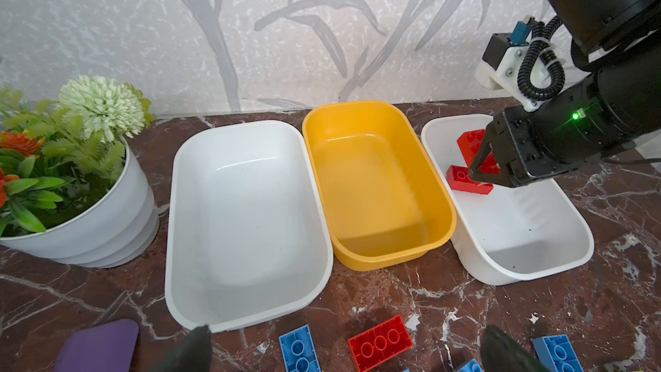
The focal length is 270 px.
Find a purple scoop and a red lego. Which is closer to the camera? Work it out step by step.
Purple scoop: pixel (91, 369), depth ≈ 25.4 cm
Red lego: pixel (383, 341), depth ≈ 29.1 cm
Comparison: 25.4 < 29.1
Closer: purple scoop
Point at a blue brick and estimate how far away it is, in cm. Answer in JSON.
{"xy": [300, 357], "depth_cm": 28.0}
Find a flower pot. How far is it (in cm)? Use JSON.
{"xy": [110, 234], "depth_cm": 26.9}
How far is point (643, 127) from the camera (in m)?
0.186
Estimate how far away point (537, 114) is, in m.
0.247
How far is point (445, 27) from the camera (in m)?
0.477
